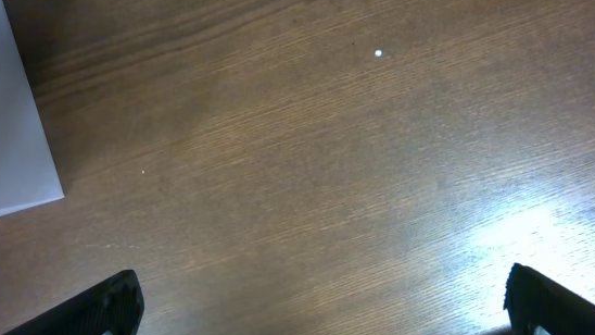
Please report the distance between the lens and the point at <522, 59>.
Roughly 278 millimeters

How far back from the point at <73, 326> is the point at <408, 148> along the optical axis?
Roughly 218 millimeters

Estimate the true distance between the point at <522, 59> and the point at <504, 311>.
Roughly 266 millimeters

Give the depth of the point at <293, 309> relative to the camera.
Roughly 303 millimeters

